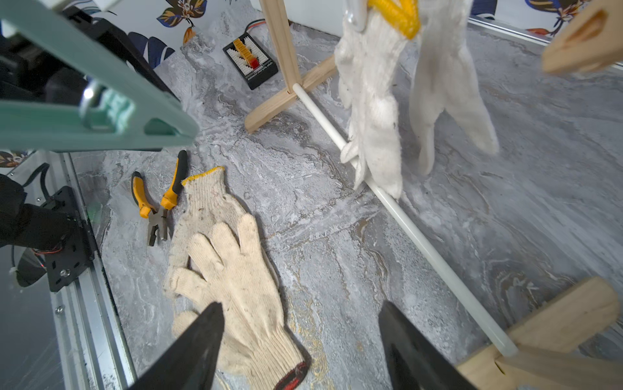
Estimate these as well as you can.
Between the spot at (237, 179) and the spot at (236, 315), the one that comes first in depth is the spot at (236, 315).
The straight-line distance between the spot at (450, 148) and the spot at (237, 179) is 13 in.
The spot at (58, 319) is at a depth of 13 in.
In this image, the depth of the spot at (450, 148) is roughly 12 in.
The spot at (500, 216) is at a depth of 10 in.
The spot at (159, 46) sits 23 in from the camera.
